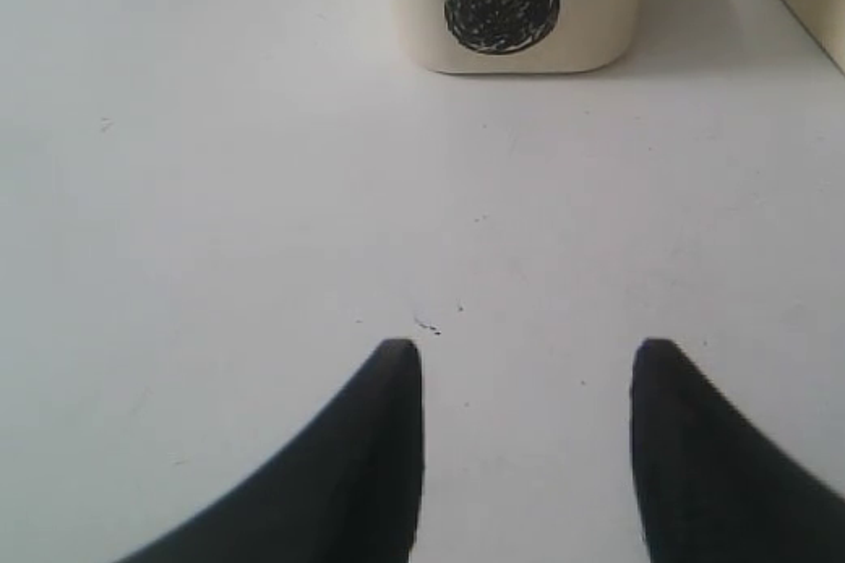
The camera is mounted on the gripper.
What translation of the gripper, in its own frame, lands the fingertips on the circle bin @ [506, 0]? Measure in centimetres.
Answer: 0.8 cm left, 0.9 cm up, 36.6 cm forward.
